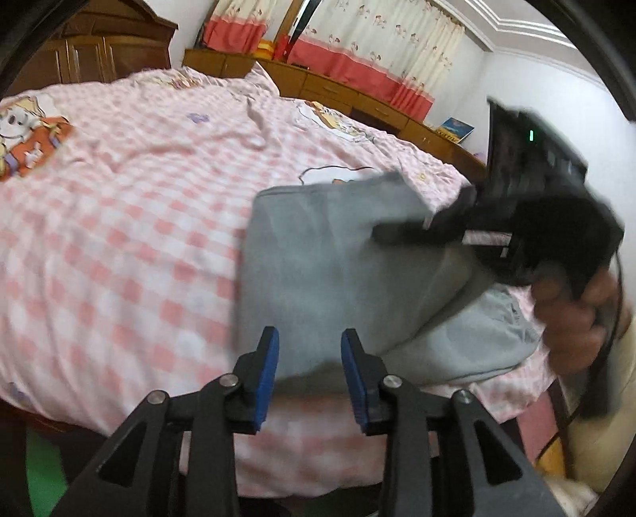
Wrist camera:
the bed near (119, 223) / the surface at (167, 160) distance (cm)	18.4
closest between the bed near (119, 223) and the surface at (402, 113)	bed near (119, 223)
the surface at (325, 461) z-depth (cm)	14.1
